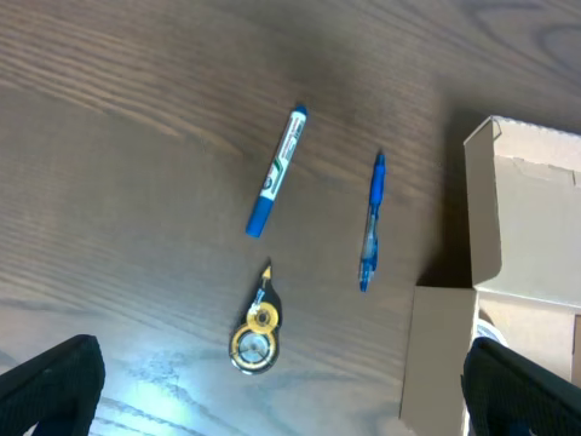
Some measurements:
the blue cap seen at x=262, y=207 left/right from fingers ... 1.7 centimeters to the left
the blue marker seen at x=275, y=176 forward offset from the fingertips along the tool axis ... 29.1 centimeters
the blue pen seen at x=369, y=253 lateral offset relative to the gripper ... 9.0 centimeters to the right
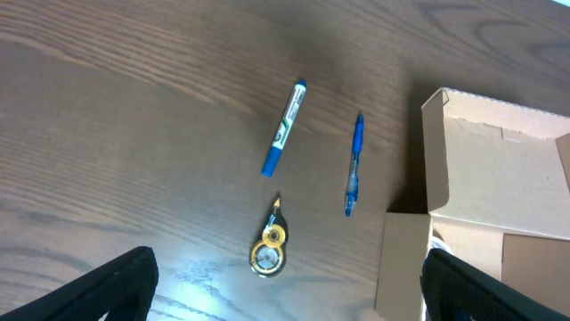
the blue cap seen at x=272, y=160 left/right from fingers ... 2.0 centimeters to the left
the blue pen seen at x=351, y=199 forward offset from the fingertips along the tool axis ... 26.0 centimeters
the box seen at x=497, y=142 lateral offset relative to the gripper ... 24.9 centimeters to the right
